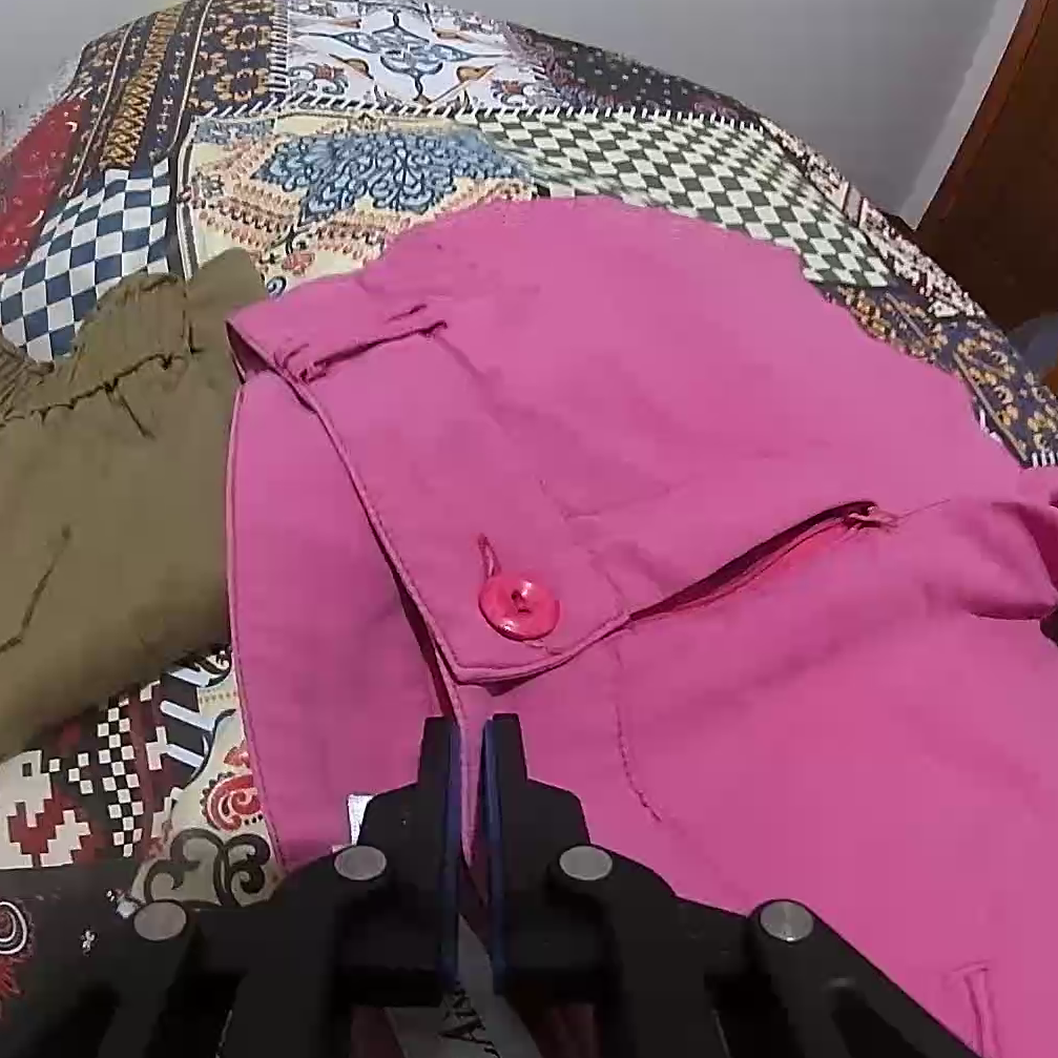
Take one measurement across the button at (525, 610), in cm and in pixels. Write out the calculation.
Actual size ≈ 1.7 cm
Endpoints: (480, 588), (556, 626)
Size in the image = √((556 − 480)² + (626 − 588)²) = 85 px
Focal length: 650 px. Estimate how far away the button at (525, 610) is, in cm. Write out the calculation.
Depth = focal length × actual size ÷ size in the image = 650 × 1.7 ÷ 85 = 13.0 cm
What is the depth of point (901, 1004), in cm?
4.7
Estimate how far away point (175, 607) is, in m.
0.131
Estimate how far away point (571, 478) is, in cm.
15.5
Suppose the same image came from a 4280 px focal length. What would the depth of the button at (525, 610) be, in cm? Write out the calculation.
Depth = focal length × actual size ÷ size in the image = 4280 × 1.7 ÷ 85 = 85.6 cm
